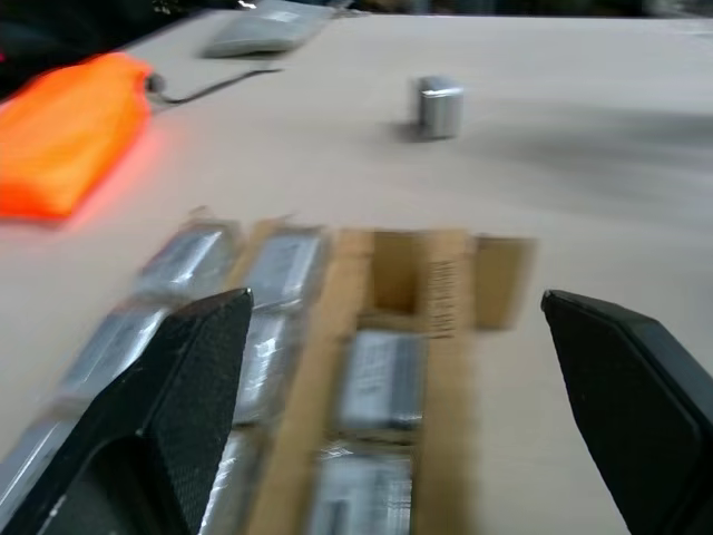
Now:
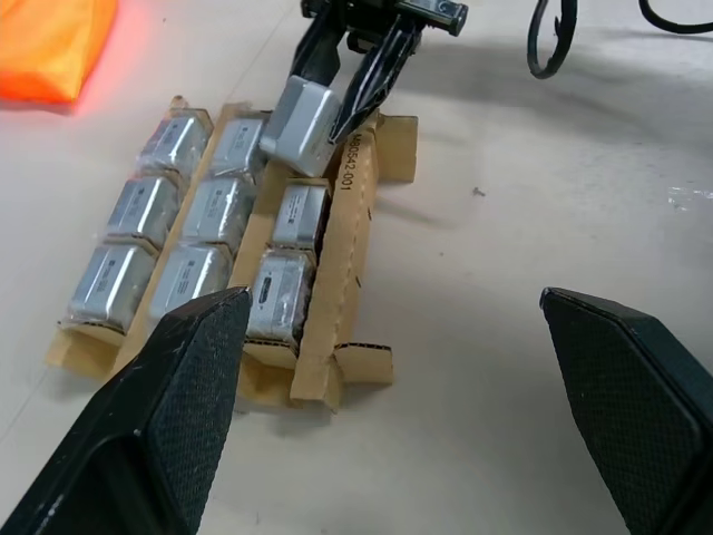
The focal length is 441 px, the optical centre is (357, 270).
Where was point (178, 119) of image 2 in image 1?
[199, 233]
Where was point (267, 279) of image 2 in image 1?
[343, 504]
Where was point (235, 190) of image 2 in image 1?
[279, 333]
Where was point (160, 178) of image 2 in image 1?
[163, 309]
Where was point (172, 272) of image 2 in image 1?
hidden
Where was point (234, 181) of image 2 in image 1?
[278, 319]
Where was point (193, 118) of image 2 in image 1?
[220, 232]
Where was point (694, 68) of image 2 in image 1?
out of view
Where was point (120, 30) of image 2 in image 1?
[139, 149]
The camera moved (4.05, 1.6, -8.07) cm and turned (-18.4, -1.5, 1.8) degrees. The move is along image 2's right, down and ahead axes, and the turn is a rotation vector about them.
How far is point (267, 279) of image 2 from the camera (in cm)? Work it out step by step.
Same point in image 1: (343, 504)
Lens distortion: small
Without the rotation = (343, 504) rotated by (18.4, 1.5, -1.8) degrees = (360, 344)
Disparity in x = 360 - 267 = 93 px
Pixels from centre = 360 - 357 = 3 px
Depth = (focal length * move right - pixels from centre * move ahead) / disparity = (441 * 4.05 - 3 * (-8.07)) / 93 = (1786.05 - (-24.21)) / 93 = 1810.26 / 93 = 19.5 cm
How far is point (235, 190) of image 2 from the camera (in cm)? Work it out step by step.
Same point in image 1: (279, 333)
Lens distortion: small
Without the rotation = (279, 333) rotated by (18.4, 1.5, -1.8) degrees = (290, 192)
Disparity in x = 290 - 235 = 55 px
Pixels from centre = 290 - 357 = -67 px
Depth = (focal length * move right - pixels from centre * move ahead) / disparity = (441 * 4.05 - (-67) * (-8.07)) / 55 = (1786.05 - 540.69) / 55 = 1245.36 / 55 = 22.6 cm
